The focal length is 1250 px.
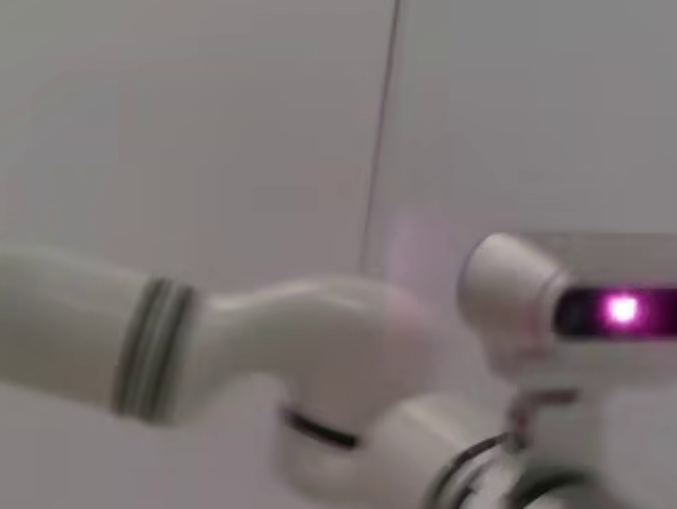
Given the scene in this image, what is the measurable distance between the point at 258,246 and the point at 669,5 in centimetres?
34.2

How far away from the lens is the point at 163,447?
845mm

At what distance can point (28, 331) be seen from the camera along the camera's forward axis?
1.632ft

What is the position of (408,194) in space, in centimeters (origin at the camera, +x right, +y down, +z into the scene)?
(4.8, -4.2, 87.4)

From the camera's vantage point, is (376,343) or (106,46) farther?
(106,46)

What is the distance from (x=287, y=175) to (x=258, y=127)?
39mm

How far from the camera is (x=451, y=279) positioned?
871 millimetres

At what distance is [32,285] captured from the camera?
49.8 centimetres

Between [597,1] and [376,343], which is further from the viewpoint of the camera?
[597,1]

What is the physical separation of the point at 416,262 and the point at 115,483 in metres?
0.250

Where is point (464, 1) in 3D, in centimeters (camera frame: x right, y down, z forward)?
(8.9, -17.9, 88.8)

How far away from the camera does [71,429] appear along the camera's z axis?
843mm

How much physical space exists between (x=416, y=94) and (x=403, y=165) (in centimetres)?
5.1

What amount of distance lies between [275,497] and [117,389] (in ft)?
1.188

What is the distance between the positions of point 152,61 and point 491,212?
25.5 centimetres

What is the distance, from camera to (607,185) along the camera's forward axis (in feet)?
2.899

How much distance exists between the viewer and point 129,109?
0.865m

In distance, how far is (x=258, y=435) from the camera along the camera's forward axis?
0.850m

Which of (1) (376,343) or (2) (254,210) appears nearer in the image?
(1) (376,343)

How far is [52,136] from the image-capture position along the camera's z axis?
860 millimetres

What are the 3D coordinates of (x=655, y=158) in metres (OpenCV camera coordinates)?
(0.225, -0.068, 0.888)
